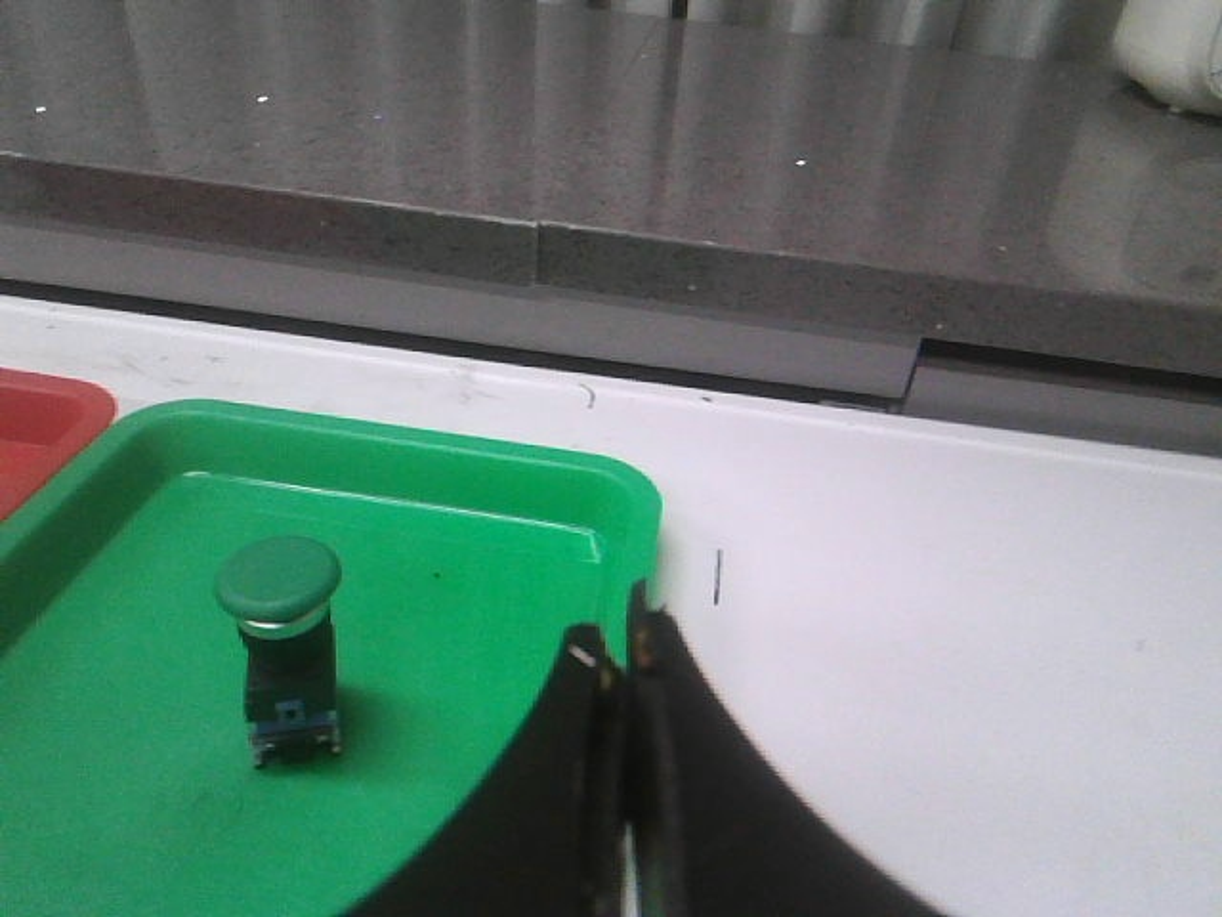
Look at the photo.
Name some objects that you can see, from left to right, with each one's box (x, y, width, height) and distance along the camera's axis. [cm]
1. green tray: [0, 401, 661, 514], 31.9 cm
2. red tray: [0, 367, 116, 153], 46.2 cm
3. white cylindrical container: [1113, 0, 109, 115], 81.5 cm

